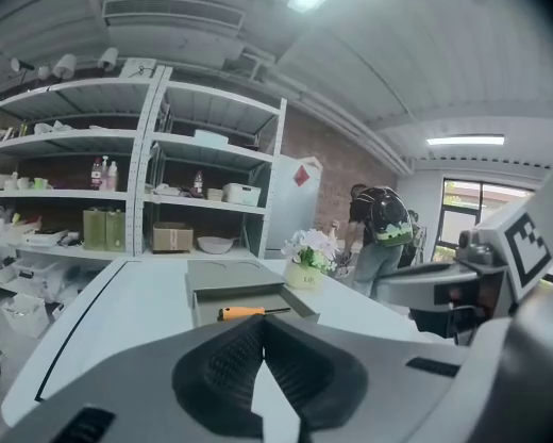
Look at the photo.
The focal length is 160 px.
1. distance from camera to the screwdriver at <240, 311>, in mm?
279 millimetres
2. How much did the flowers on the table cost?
The photo doesn't show what the flowers cost, so I can't tell.
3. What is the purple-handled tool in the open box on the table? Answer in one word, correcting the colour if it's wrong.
Orange
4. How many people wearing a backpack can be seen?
Just one person
